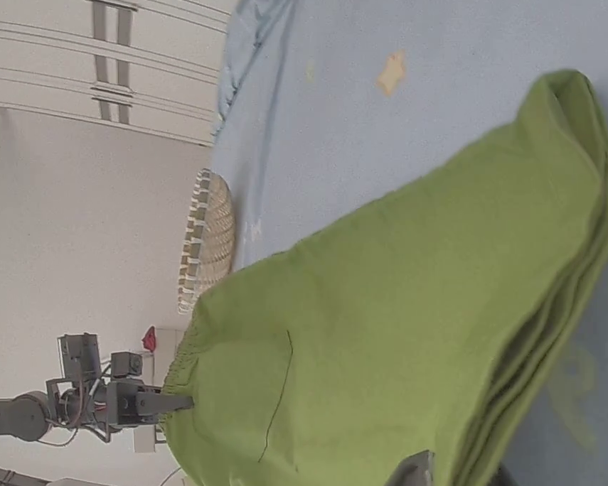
Input: What's the range from the camera to point (x=428, y=389)?
A. 14.8cm
B. 27.3cm
C. 8.0cm
Output: A
Input: From where this photo was taken, how far away is point (x=462, y=281)?
A. 14.2cm
B. 31.2cm
Output: A
Input: Is point (x=428, y=28) less than 9cm away from where the picture was taken?
A. Yes
B. No
Output: B
Input: Estimate the camera's range to point (x=580, y=14).
A. 6.5cm
B. 11.0cm
C. 3.8cm
Output: B
Input: Okay, point (x=149, y=479) versus point (x=353, y=462): which one's closer to the camera?
A. point (x=149, y=479)
B. point (x=353, y=462)
Output: B
Input: In this picture, how far from the camera is point (x=397, y=263)?
A. 18.6cm
B. 28.2cm
C. 42.7cm
Output: A
